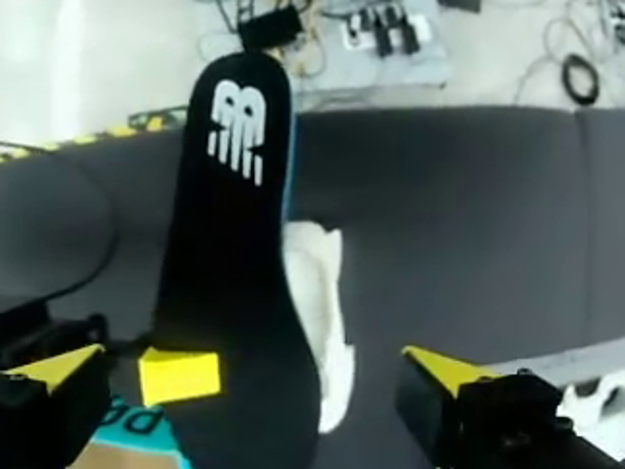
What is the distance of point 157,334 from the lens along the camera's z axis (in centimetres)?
19.6

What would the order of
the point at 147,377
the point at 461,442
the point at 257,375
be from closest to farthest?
the point at 461,442
the point at 147,377
the point at 257,375

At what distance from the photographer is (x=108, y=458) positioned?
22.50 inches

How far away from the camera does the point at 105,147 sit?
539 millimetres

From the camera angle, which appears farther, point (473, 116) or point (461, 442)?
point (473, 116)

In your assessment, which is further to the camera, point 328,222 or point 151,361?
point 328,222

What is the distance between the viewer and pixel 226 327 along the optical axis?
19.5cm

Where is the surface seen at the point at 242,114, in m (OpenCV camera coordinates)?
(-0.036, -0.062, 0.204)

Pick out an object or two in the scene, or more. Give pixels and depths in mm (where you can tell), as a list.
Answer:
- white box (602, 385)
- insole (238, 249): 195 mm
- shoe (317, 307): 453 mm

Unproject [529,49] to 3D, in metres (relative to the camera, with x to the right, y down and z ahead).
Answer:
(0.820, -0.647, 1.231)

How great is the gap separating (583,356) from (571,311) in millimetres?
73

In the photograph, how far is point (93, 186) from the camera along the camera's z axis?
543mm

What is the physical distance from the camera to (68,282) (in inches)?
21.89

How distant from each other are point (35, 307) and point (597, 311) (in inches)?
27.95

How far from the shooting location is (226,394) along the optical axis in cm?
19.7

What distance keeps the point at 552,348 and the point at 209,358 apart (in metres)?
0.559

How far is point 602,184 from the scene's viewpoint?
516mm

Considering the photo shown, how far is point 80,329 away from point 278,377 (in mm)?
123
